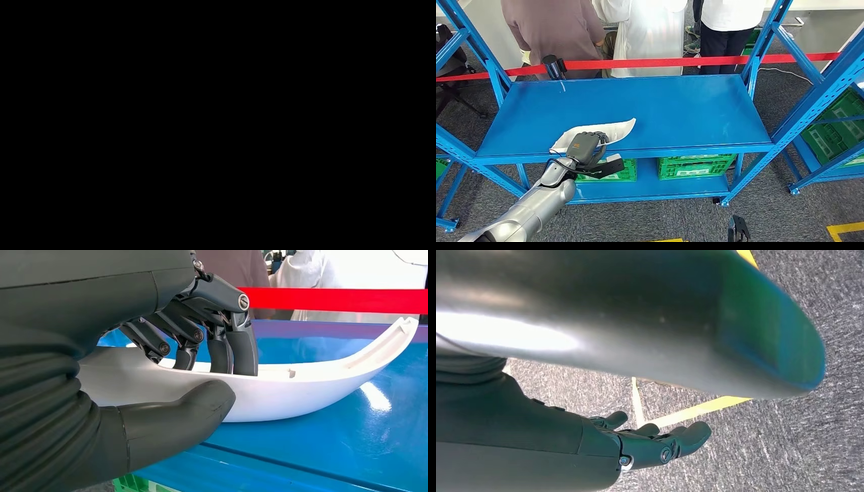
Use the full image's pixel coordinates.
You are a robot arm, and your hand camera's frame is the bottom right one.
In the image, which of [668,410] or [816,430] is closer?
[816,430]

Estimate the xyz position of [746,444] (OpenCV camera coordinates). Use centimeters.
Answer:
(12.7, 9.2, 28.2)

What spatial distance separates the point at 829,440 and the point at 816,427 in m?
0.017

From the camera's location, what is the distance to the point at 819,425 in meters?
0.242

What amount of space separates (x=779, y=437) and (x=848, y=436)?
0.211 ft

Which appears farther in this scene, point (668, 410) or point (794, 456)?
point (668, 410)

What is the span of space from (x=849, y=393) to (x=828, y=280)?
129 mm

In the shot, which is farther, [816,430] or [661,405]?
[661,405]

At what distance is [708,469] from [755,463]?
0.063 meters

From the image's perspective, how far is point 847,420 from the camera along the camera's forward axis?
230 mm

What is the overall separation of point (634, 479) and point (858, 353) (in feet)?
1.134

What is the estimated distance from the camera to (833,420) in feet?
0.775

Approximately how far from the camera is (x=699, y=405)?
325 millimetres

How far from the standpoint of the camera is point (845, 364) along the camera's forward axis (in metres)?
0.234

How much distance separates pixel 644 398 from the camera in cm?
38.3

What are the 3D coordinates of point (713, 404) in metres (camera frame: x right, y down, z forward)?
(0.093, 0.045, 0.311)

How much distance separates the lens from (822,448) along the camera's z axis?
0.785 ft

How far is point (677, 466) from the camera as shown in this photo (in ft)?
1.078

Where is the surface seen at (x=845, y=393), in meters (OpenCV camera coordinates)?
(0.212, 0.021, 0.232)

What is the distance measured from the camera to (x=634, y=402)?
395 mm

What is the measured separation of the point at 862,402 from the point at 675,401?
21.9 cm
